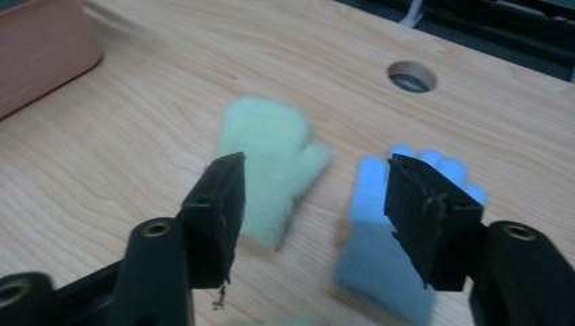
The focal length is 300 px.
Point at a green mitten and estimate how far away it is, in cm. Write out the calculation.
Position in the image: (271, 163)
Opposite edges: (218, 140), (304, 192)
Apparent span = √((304 − 218)² + (192 − 140)²) = 100 px
True span ≈ 7.4 cm
Distance = focal length × true span ÷ apparent span = 300 × 7.4 ÷ 100 = 22.2 cm
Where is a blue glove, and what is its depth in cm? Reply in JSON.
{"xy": [376, 247], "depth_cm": 17.8}
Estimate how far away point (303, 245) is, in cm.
19.3
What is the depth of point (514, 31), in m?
1.48
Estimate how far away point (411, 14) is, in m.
1.41
